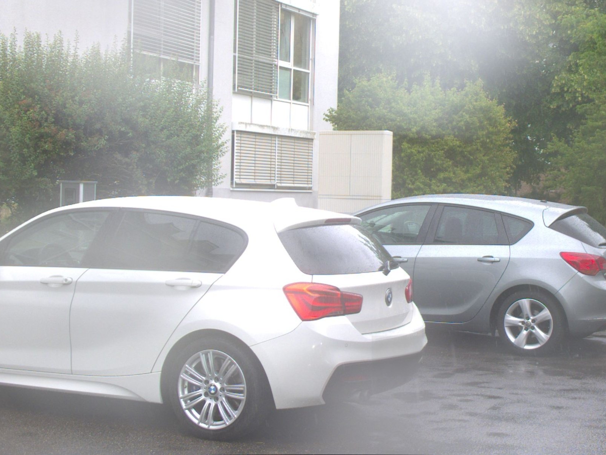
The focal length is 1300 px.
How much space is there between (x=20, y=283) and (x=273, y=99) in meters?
22.0

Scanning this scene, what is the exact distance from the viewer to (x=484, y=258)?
12321 mm

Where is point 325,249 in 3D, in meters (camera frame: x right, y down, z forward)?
(0.13, 0.13, 7.71)

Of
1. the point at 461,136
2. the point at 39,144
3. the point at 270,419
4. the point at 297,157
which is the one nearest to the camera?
the point at 270,419

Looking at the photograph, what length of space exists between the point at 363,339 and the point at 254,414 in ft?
2.54

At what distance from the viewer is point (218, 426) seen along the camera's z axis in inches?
303

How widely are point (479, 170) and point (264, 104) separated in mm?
5223

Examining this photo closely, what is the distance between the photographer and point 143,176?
15883mm

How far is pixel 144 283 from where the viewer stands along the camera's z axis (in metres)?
7.99

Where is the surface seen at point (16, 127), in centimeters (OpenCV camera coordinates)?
(-335, -116, 1520)

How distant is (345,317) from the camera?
7.51 meters

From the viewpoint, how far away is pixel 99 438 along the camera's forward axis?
7923mm

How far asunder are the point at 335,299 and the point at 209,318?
0.76 m

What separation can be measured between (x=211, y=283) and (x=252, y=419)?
840 millimetres

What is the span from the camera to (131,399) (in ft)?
26.4

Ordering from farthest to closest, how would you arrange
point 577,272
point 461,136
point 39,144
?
point 461,136, point 39,144, point 577,272

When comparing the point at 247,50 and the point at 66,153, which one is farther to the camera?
the point at 247,50

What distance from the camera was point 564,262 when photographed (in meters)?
12.1

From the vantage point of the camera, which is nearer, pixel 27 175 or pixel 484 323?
pixel 484 323

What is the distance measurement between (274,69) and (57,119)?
1479cm

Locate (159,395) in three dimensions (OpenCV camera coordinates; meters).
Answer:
(-0.88, 1.02, 7.92)

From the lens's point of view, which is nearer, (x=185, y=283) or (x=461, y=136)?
(x=185, y=283)

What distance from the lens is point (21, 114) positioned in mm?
15204
